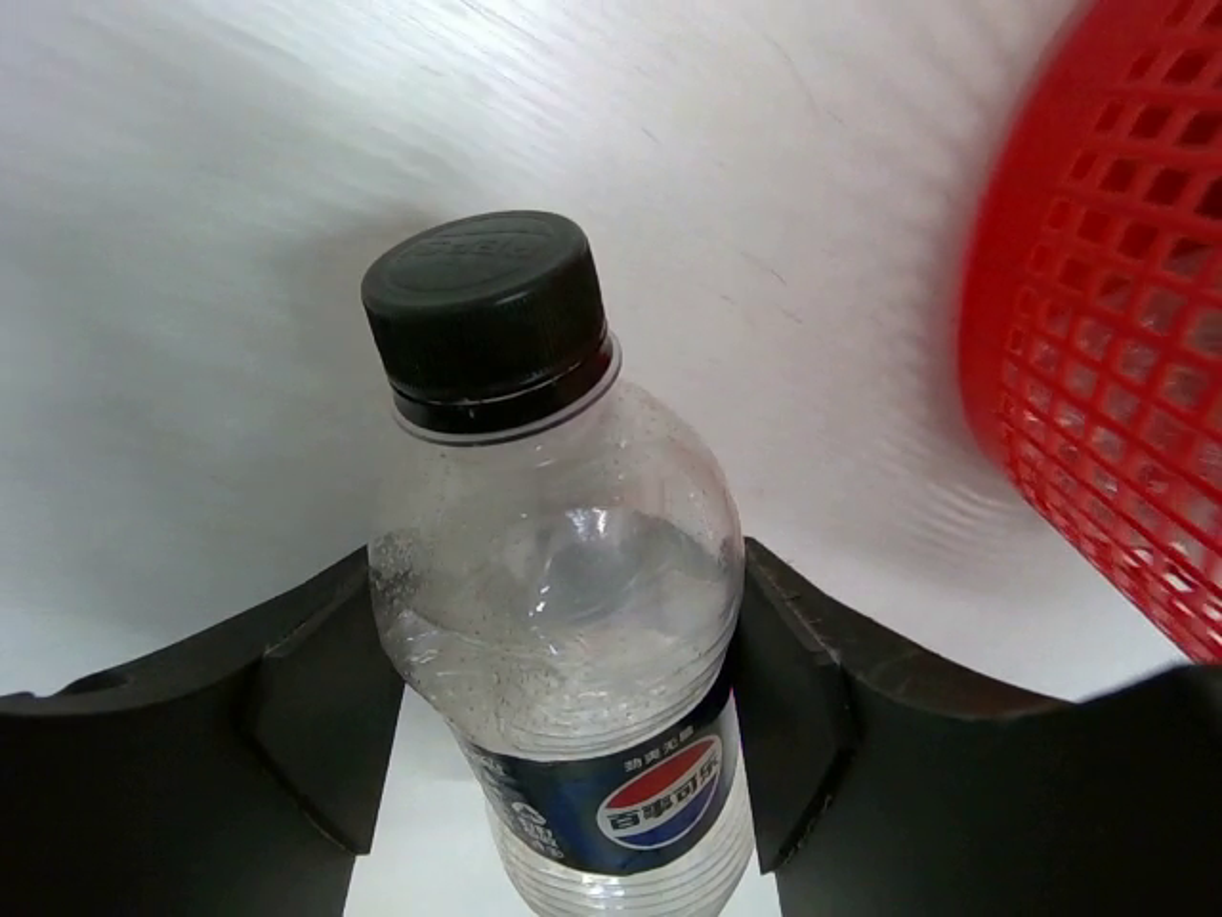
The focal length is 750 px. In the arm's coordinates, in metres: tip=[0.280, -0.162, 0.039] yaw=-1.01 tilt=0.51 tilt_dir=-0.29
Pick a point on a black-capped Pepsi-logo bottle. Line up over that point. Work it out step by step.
Black-capped Pepsi-logo bottle: pixel (558, 549)
Spot straight below the gripper: (569, 550)
Gap right in the picture ≈ -0.014 m
Gap up in the picture ≈ 0.032 m
Picture right, in the arm's axes = (cos(yaw), sin(yaw)) = (cos(-1.01), sin(-1.01)) = (0.532, -0.847)
Picture up, in the arm's axes = (-sin(yaw), cos(yaw)) = (0.847, 0.532)
Move = gap right × picture right + gap up × picture up = -0.014 × (0.532, -0.847) + 0.032 × (0.847, 0.532) = (0.020, 0.029) m
New position = tip + move = (0.280, -0.162) + (0.020, 0.029) = (0.300, -0.133) m
Distance to move = √(0.020² + 0.029²) = 0.035 m
Already lined up (within 0.02 m)? 0.035 ≥ 0.02, so no
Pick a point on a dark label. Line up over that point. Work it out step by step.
Dark label: pixel (621, 812)
Spot straight below the gripper: (569, 550)
Gap right in the picture ≈ -0.008 m (as if seen from straight overhead; perspective puts the point's pixel right of the landing spot)
Gap up in the picture ≈ -0.017 m
Picture right, in the arm's axes = (cos(yaw), sin(yaw)) = (cos(-1.01), sin(-1.01)) = (0.532, -0.847)
Picture up, in the arm's axes = (-sin(yaw), cos(yaw)) = (0.847, 0.532)
Move = gap right × picture right + gap up × picture up = -0.008 × (0.532, -0.847) + (-0.017) × (0.847, 0.532) = (-0.019, -0.002) m
New position = tip + move = (0.280, -0.162) + (-0.019, -0.002) = (0.261, -0.164) m
Distance to move = √((-0.019)² + (-0.002)²) = 0.019 m
Already lined up (within 0.02 m)? 0.019 < 0.02, so yes
